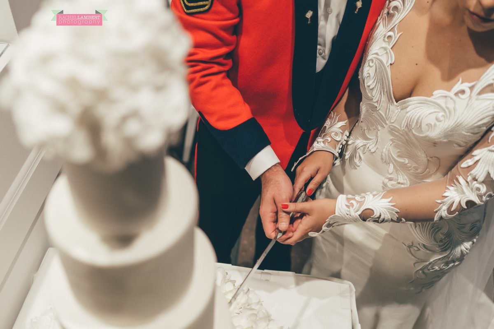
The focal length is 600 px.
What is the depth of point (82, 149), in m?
0.62
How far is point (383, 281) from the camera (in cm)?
147.8
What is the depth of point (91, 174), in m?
0.64
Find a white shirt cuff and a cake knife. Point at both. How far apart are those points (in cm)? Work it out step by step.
White shirt cuff: pixel (262, 162), depth: about 137.7 cm
Cake knife: pixel (267, 249), depth: about 117.8 cm
Gap in the image plane: about 17.1 cm
Depth gap = 137.7 - 117.8 = 19.9 cm
Distance = sqrt(gap in the image plane^2 + depth gap^2) = sqrt(17.1^2 + 19.9^2) = 26.2 cm
